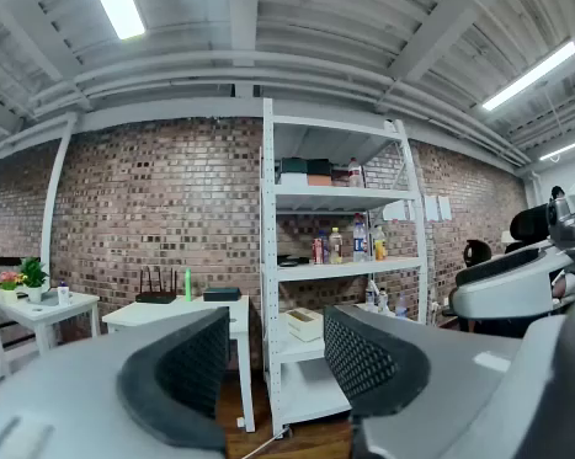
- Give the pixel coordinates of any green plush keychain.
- Green plush keychain not found
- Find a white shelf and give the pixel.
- column 331, row 268
